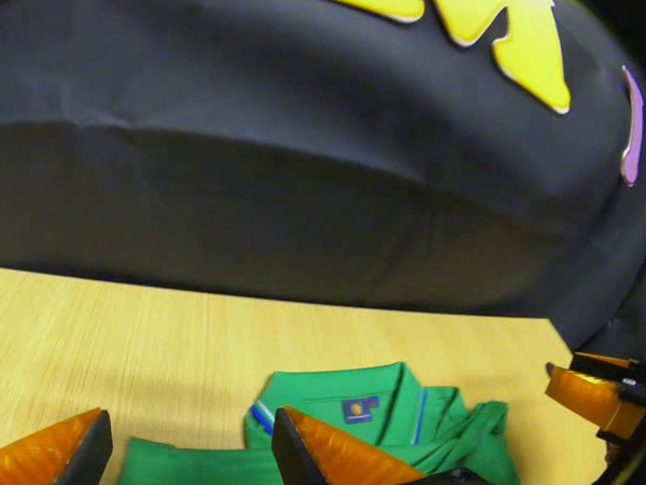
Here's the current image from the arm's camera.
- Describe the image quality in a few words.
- Slightly soft and grainy, indoor lighting
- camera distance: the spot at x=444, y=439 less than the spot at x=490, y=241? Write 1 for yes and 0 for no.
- 1
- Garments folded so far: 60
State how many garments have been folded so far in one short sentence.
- So far, 60 garments have been folded.
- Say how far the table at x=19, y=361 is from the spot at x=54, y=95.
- 24.6 centimeters
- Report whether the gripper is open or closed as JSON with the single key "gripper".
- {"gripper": "open"}
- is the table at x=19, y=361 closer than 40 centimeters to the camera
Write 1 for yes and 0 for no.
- 1
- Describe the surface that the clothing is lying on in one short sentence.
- It is lying on a light, wood-grain tabletop.
